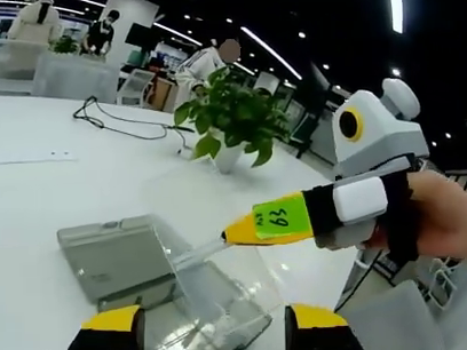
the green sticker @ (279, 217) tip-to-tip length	30 mm
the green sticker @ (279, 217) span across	18 mm
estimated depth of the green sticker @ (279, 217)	126 mm
